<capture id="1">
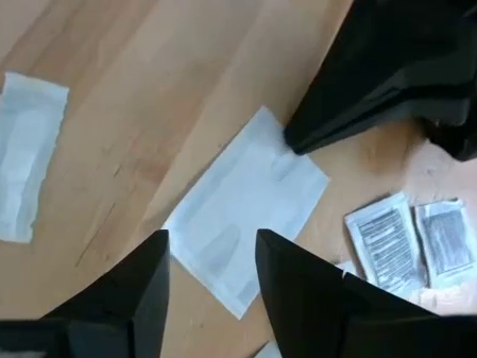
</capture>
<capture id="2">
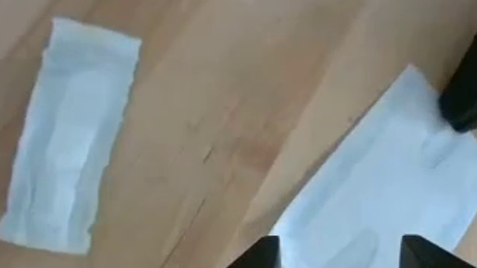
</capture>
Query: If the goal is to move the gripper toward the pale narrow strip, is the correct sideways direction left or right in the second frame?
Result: left
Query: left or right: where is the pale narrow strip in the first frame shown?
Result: left
